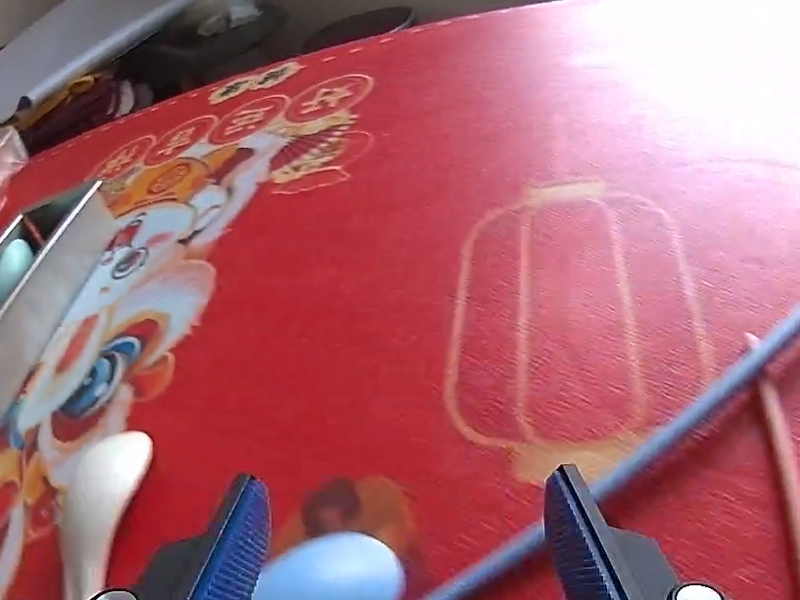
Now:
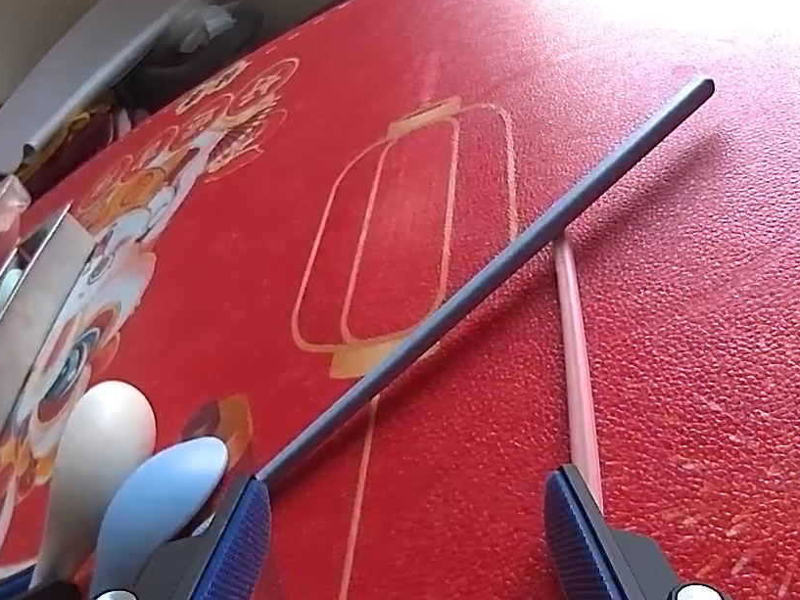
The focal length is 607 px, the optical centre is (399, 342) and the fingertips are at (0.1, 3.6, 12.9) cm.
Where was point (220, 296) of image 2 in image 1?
[326, 342]
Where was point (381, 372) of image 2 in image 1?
[602, 491]
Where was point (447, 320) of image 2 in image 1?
[666, 445]
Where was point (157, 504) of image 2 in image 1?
out of view
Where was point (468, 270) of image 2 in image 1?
[667, 388]
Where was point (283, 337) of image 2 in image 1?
[434, 415]
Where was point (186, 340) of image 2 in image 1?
[283, 387]
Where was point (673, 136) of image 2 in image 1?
out of view
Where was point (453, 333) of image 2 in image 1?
[672, 458]
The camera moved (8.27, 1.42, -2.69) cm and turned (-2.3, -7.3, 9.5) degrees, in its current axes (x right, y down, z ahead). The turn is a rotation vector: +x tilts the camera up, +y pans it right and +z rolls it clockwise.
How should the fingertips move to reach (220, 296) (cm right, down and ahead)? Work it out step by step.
Match in image 1: (326, 342)
Lens distortion: small
With the camera's turn undone = (326, 342) rotated by (2.3, 7.3, -9.5) degrees = (402, 323)
Shift in x = 402 − 220 = 182 px
Pixels from centre = 402 − 399 = 3 px
Depth = (focal length × move right − pixels from centre × move ahead) / shift = (607 × 8.27 − 3 × (-2.69)) / 182 = (5019.89 − (-8.07)) / 182 = 5027.96 / 182 = 27.6 cm
Right of the camera ≈ -8.4 cm
Down from the camera ≈ -2.2 cm
From the fingertips = (right, down, depth) − fingertips = (-8.4, -2.2, 27.6) − (0.1, 3.6, 12.9) = (-8.5, -5.8, 14.7) cm
Would closing now pinch that exact spot? no
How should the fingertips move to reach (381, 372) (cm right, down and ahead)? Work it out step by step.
Match in image 1: (602, 491)
Lens distortion: small
With the camera's turn undone = (602, 491) rotated by (2.3, 7.3, -9.5) degrees = (711, 429)
Shift in x = 711 − 381 = 330 px
Pixels from centre = 711 − 399 = 312 px
Depth = (focal length × move right − pixels from centre × move ahead) / shift = (607 × 8.27 − 312 × (-2.69)) / 330 = (5019.89 − (-839.28)) / 330 = 5859.17 / 330 = 17.8 cm
Right of the camera = (x − centre x) × depth / focal length = (381 − 399) × 17.8 / 607 = -0.5 cm
Down from the camera = (y − centre y) × depth / focal length = (372 − 342) × 17.8 / 607 = 0.9 cm
From the fingertips = (right, down, depth) − fingertips = (-0.5, 0.9, 17.8) − (0.1, 3.6, 12.9) = (-0.6, -2.7, 4.9) cm
Would closing now pinch that exact spot? no
